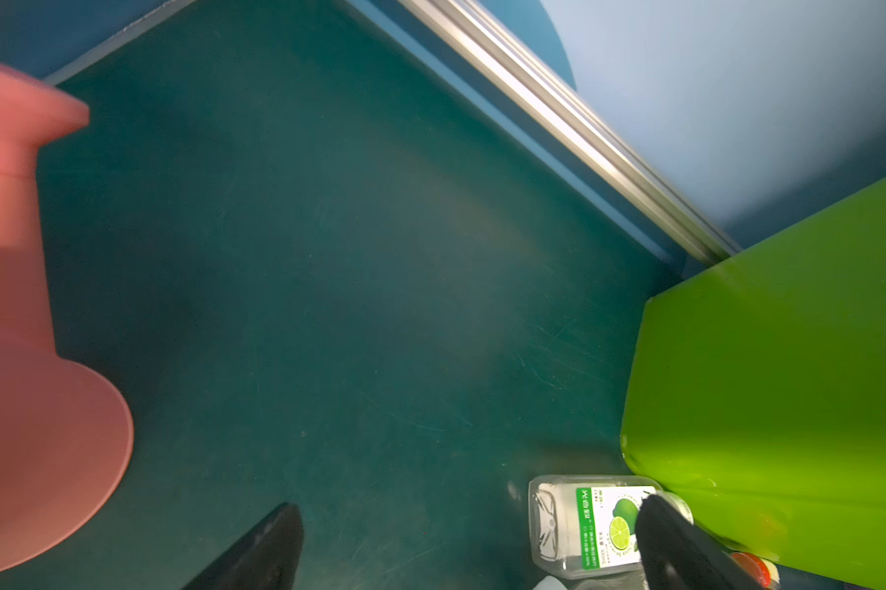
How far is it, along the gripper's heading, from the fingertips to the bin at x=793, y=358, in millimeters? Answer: 142 mm.
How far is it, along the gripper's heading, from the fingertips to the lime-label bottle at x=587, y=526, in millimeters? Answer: 95 mm.
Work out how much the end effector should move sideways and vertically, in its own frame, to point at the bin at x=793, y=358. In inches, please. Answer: Right: 9.6 in, down: 1.7 in.
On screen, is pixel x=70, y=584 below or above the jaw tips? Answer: Below.
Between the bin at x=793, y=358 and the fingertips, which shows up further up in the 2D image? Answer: The bin at x=793, y=358.
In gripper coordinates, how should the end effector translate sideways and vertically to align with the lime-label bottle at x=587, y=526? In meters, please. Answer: Right: 0.093 m, down: 0.153 m.
